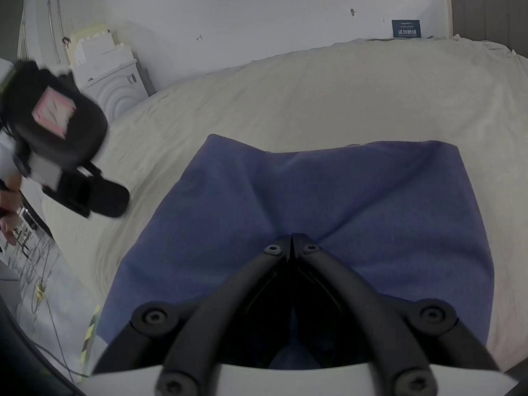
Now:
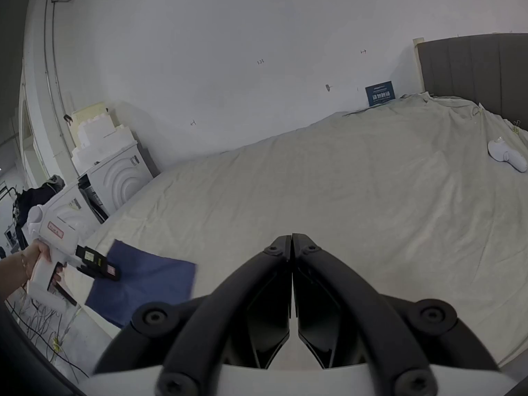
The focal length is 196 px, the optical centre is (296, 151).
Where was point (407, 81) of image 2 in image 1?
[436, 25]
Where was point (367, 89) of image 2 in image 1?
[394, 22]
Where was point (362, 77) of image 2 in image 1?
[389, 10]
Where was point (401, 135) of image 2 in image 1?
[435, 52]
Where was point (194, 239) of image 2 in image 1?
[179, 124]
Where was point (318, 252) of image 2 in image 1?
on the gripper
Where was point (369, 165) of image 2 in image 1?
[405, 63]
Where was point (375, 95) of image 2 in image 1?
[401, 30]
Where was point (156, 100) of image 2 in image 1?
[162, 16]
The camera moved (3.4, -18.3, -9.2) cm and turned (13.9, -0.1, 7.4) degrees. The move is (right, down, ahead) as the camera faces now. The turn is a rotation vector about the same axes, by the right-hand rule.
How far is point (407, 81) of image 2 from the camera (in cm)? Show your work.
Same point in image 1: (436, 25)
Lens distortion: too large to triangulate
Depth by eye ~ 105.1 cm
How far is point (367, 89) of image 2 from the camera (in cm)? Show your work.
Same point in image 1: (394, 22)
Lens distortion: too large to triangulate
Depth by eye ~ 110.6 cm
